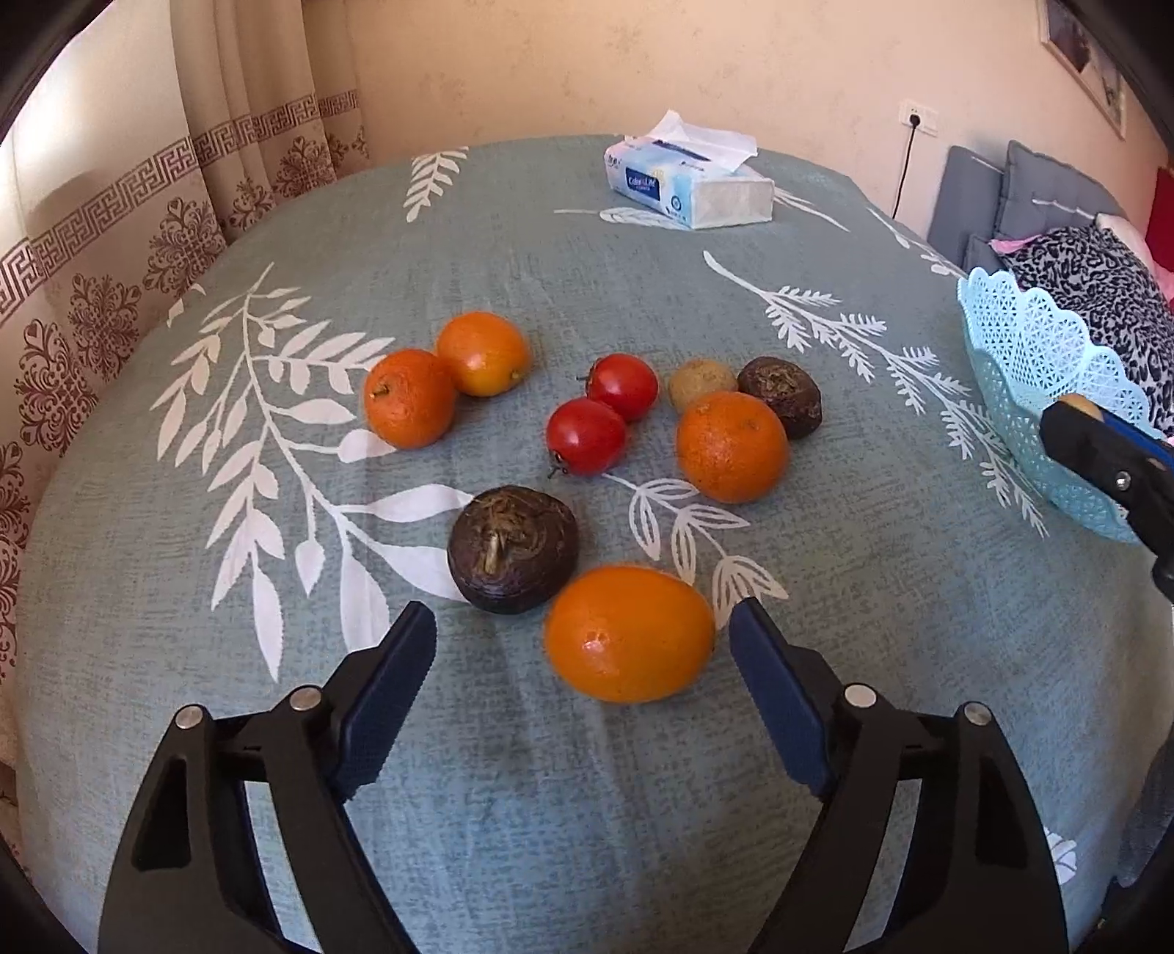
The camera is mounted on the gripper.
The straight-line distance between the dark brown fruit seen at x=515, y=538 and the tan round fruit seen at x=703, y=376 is nine centimetres.
